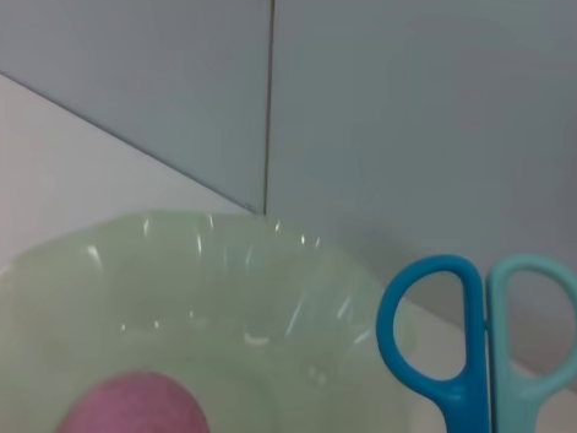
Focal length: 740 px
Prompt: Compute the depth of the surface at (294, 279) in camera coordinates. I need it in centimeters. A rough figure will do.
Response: 41 centimeters

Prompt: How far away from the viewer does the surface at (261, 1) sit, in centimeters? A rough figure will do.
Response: 43 centimeters

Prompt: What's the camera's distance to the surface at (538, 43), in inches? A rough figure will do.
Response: 13 inches

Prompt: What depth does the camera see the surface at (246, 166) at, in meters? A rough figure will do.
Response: 0.50 meters

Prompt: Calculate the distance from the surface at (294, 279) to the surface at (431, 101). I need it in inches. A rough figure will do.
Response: 5 inches

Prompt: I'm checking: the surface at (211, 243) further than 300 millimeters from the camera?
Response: yep

